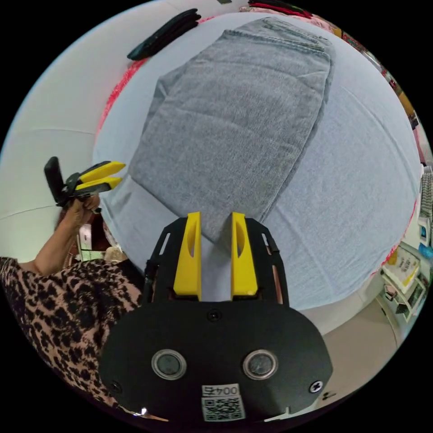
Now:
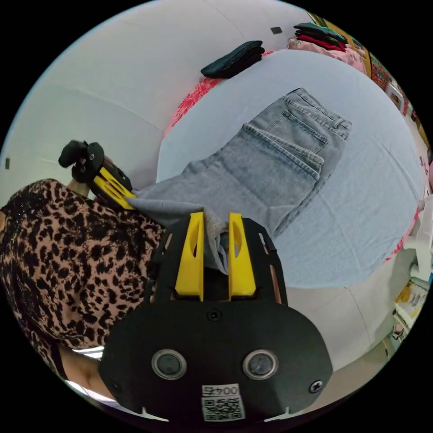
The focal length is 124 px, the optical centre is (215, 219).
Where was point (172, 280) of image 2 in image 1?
on the gripper
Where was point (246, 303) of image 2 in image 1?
on the gripper
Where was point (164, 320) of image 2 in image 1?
on the gripper
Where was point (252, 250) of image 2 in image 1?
on the gripper
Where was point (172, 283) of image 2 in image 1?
on the gripper
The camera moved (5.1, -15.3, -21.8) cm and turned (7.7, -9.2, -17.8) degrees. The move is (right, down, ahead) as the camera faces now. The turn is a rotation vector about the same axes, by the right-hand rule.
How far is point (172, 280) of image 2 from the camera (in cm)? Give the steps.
Match in image 1: it moves with the camera, so can't triangulate
Estimated depth ≈ 6.4 cm
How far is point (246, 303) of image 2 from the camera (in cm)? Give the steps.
Match in image 1: it moves with the camera, so can't triangulate
Estimated depth ≈ 4.8 cm
